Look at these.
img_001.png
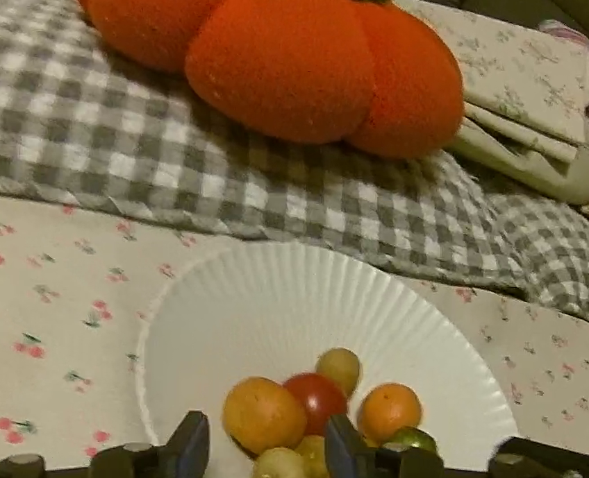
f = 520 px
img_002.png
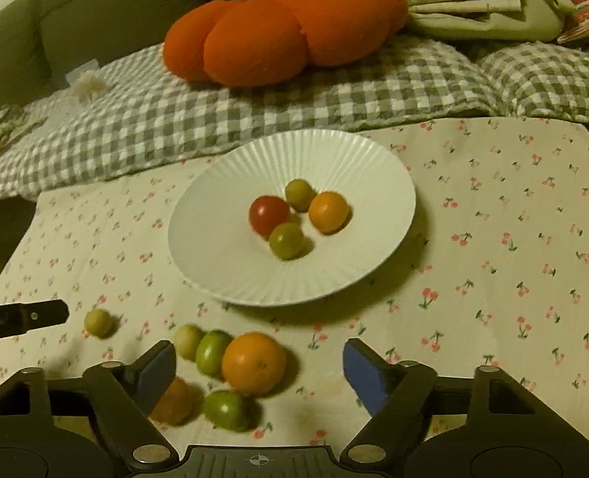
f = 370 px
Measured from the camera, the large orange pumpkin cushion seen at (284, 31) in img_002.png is thirty-seven centimetres away.
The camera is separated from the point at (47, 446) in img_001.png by nineteen centimetres.
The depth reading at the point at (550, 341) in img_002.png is twenty centimetres.
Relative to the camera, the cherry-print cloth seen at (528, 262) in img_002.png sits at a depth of twenty-five centimetres.
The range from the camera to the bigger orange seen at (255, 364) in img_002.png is twenty-two centimetres.
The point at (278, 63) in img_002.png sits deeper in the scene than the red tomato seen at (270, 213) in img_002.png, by eight centimetres.
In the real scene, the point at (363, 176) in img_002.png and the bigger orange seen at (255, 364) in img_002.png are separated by nineteen centimetres, point to point.
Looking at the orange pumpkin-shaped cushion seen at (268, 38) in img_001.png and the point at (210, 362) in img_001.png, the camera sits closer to the point at (210, 362) in img_001.png.
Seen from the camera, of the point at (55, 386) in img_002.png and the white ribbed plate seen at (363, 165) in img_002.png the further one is the white ribbed plate seen at (363, 165) in img_002.png.
